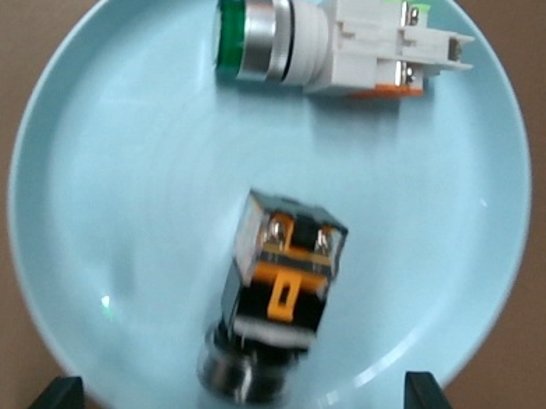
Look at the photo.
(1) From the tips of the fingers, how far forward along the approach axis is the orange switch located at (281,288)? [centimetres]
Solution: 0.9 cm
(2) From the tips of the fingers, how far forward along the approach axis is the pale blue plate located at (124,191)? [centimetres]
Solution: 2.9 cm
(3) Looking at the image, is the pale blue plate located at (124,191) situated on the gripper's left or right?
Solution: Left
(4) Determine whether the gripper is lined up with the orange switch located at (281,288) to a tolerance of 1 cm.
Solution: No
